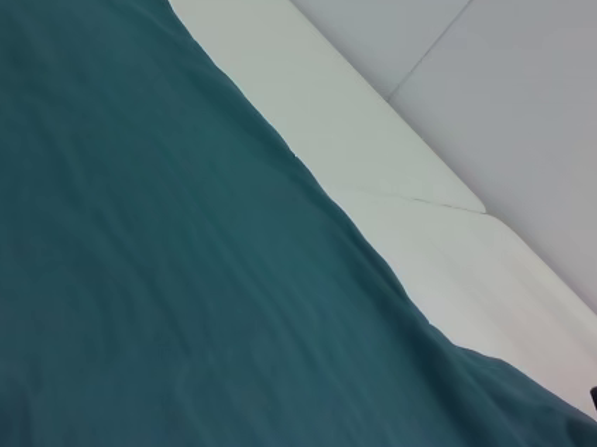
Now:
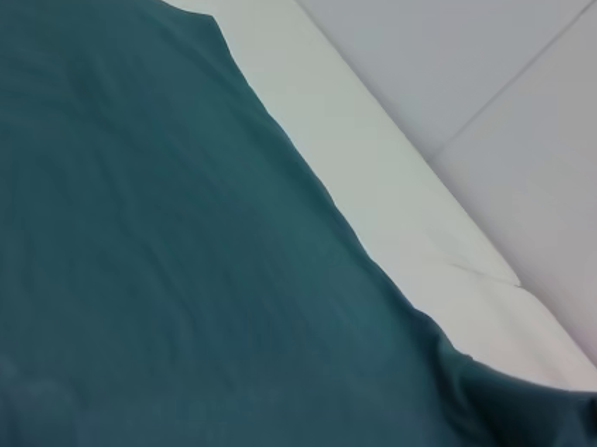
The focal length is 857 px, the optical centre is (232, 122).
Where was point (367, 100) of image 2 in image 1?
[322, 45]
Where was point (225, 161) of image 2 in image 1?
[175, 120]
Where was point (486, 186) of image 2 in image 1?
[445, 118]
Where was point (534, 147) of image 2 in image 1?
[488, 74]
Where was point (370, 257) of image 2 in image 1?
[330, 200]
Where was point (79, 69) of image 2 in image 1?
[14, 41]
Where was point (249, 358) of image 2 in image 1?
[209, 313]
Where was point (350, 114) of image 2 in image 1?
[305, 61]
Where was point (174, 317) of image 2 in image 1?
[129, 281]
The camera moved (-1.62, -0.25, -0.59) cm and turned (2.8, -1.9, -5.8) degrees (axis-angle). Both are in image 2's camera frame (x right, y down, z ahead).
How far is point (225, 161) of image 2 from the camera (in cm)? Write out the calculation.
Same point in image 1: (175, 120)
Lens distortion: small
Corrected for the turn = (175, 120) rotated by (-2.8, 1.9, 5.8) degrees = (202, 157)
Shift in x = 202 - 225 = -23 px
Pixels from centre = 202 - 232 = -30 px
Depth = (focal length * move right - pixels from centre * move ahead) / shift = (857 * (-1.62) - (-30) * (-0.59)) / (-23) = (-1388.34 - 17.7) / (-23) = -1406.04 / (-23) = 61.1 cm
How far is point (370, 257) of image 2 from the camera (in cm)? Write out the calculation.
Same point in image 1: (330, 200)
Lens distortion: small
Corrected for the turn = (330, 200) rotated by (-2.8, 1.9, 5.8) degrees = (349, 254)
Shift in x = 349 - 370 = -21 px
Pixels from centre = 349 - 232 = 117 px
Depth = (focal length * move right - pixels from centre * move ahead) / shift = (857 * (-1.62) - 117 * (-0.59)) / (-21) = (-1388.34 - (-69.03)) / (-21) = -1319.31 / (-21) = 62.8 cm
